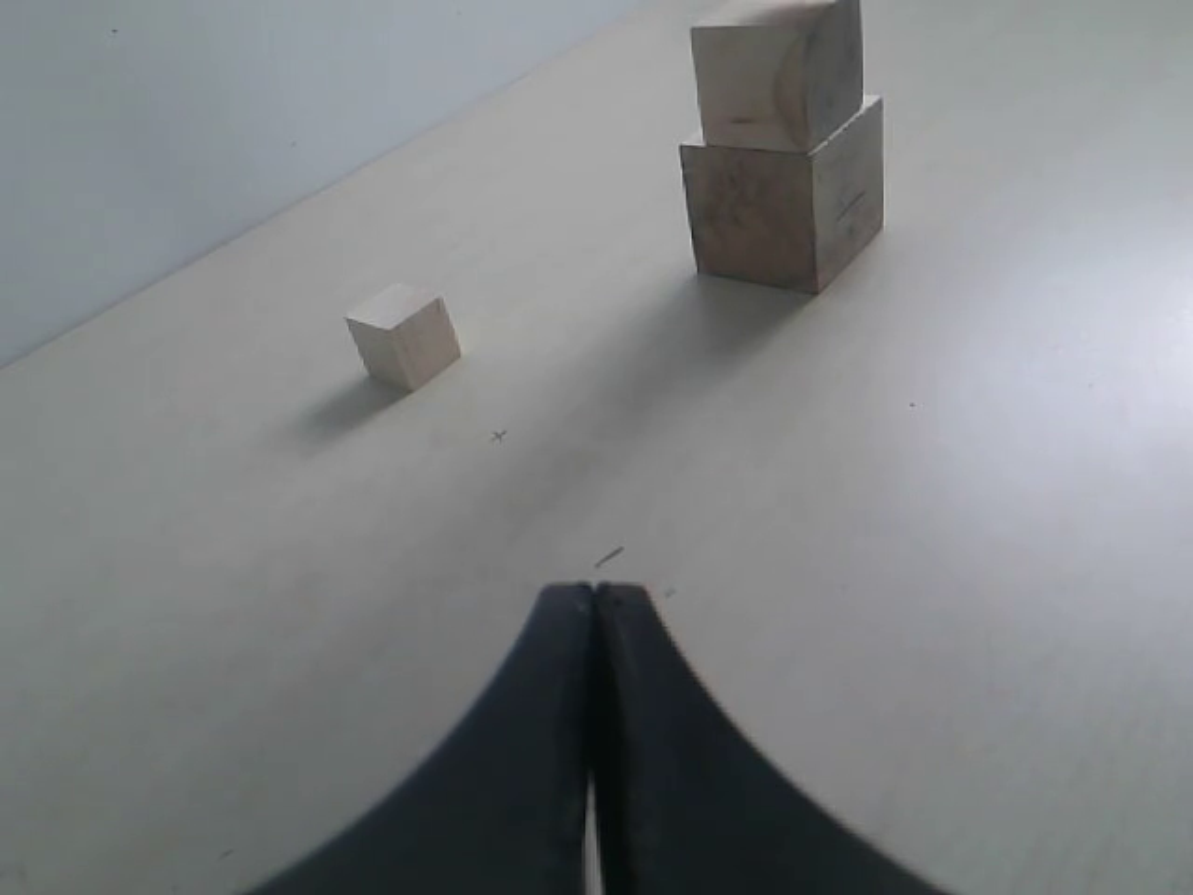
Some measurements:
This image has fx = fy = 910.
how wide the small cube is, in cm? approximately 5.5 centimeters
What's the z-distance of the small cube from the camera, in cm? approximately 46.3 centimeters
